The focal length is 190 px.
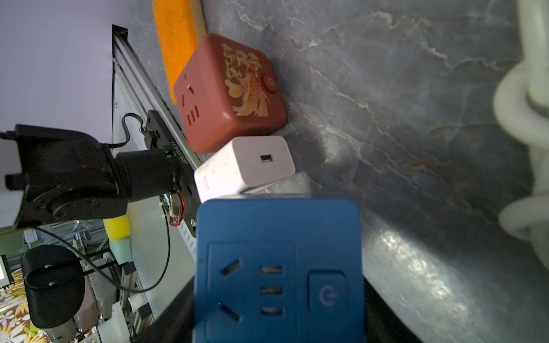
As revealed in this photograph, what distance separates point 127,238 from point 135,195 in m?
0.43

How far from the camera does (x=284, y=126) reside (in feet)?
0.49

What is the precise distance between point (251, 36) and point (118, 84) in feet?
1.34

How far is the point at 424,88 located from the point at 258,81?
94 mm

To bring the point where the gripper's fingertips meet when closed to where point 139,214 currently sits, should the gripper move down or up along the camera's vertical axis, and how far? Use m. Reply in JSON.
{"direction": "down", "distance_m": 0.050}

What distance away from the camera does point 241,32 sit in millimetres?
163

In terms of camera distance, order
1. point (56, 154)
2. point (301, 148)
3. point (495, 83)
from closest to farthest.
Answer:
point (495, 83), point (301, 148), point (56, 154)

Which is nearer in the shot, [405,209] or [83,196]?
[405,209]

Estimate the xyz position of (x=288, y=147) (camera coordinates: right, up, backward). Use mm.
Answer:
(11, 15, -151)

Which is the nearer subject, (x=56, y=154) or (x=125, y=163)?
(x=56, y=154)

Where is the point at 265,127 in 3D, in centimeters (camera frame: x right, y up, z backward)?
(-0.7, 2.7, -13.3)

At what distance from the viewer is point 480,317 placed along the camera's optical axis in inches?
3.75

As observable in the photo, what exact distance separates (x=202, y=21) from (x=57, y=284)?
1.04 meters

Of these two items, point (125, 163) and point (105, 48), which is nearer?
point (125, 163)

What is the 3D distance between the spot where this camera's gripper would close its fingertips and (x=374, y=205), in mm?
71

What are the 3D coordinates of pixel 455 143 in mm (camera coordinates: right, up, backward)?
(86, 11, -91)

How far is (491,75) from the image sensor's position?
0.263 ft

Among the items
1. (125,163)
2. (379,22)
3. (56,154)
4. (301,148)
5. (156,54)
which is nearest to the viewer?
(379,22)

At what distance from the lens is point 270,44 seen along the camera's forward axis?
0.15m

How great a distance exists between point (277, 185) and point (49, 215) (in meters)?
0.20

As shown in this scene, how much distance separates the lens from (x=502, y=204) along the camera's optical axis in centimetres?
8.5

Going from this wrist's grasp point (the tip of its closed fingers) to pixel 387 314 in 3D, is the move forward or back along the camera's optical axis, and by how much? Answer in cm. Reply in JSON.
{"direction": "back", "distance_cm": 2.8}

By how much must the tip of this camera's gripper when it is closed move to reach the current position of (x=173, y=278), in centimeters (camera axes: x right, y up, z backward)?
(-19.8, -14.9, -27.8)

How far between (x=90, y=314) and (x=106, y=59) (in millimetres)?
1006

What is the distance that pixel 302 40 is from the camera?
0.426ft

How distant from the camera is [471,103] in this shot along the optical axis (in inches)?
3.35

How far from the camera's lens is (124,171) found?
0.743 ft
